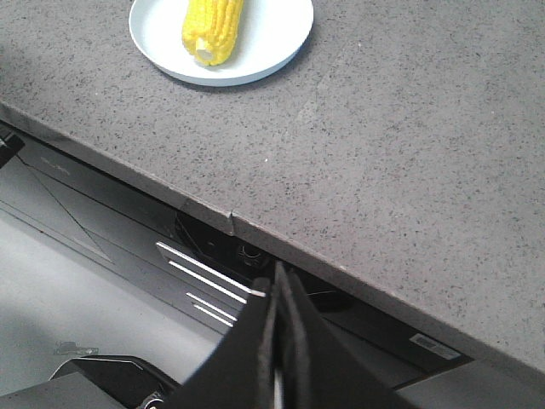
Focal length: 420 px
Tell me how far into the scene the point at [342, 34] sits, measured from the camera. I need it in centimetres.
44.1 centimetres
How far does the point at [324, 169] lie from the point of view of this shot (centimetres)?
35.7 centimetres
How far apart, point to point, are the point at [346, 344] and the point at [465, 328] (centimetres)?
28.4 centimetres
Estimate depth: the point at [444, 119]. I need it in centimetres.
38.4 centimetres
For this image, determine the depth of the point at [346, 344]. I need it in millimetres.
552 millimetres
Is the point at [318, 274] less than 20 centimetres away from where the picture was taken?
no
